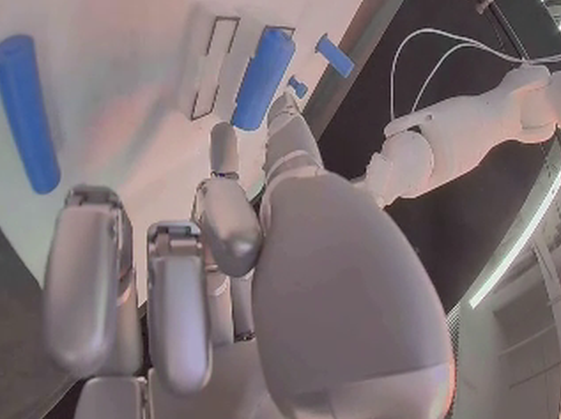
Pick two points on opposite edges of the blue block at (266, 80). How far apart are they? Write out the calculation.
Actual size ~ 2.3 cm
Edges: (247, 71), (279, 86)
Size in pixels = sqrt((279 - 247)**2 + (86 - 71)**2) = 35 px
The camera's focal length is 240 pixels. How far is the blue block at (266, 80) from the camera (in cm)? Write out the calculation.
Distance = focal length * actual size / size in pixels = 240 * 2.3 / 35 = 15.8 cm
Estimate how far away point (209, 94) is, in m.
0.138
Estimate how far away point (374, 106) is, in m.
0.673
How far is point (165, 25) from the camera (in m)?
0.093
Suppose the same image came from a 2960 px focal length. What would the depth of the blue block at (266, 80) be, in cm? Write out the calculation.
Distance = focal length * actual size / size in pixels = 2960 * 2.3 / 35 = 194.5 cm
